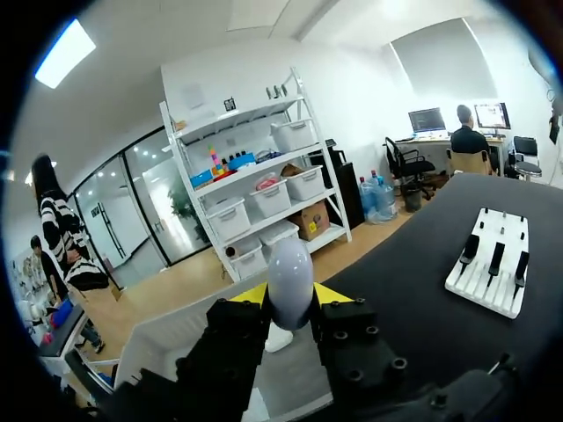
Please report the distance between the lens and the spot at pixel (389, 74).
=> about 2.14 m
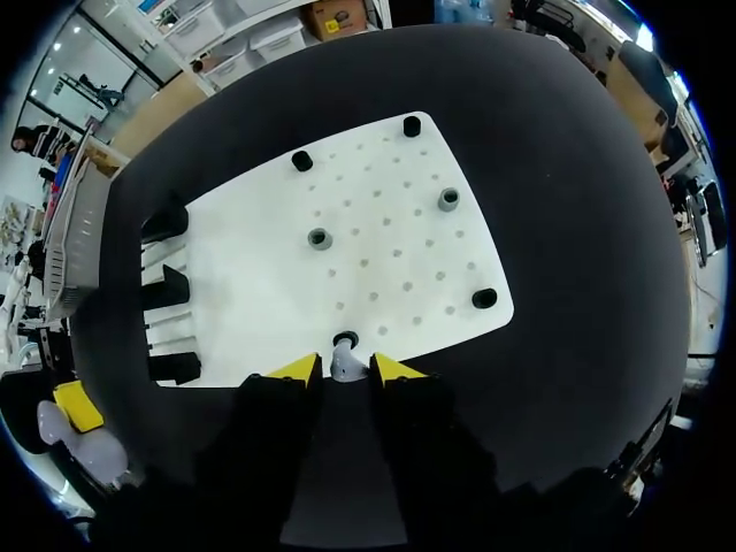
Please report the distance between the lens and the small grey earbud at (346, 363).
=> about 0.10 m
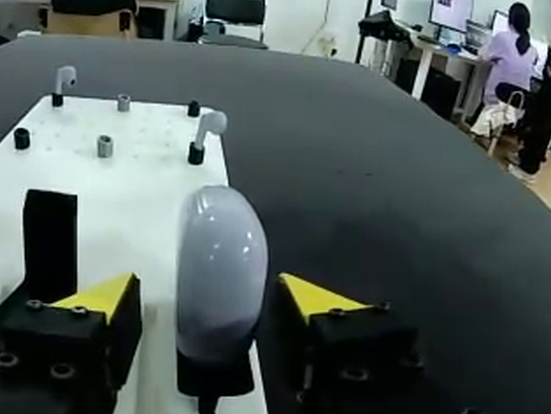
Please report the distance between the lens and the case at (220, 260).
=> about 0.09 m
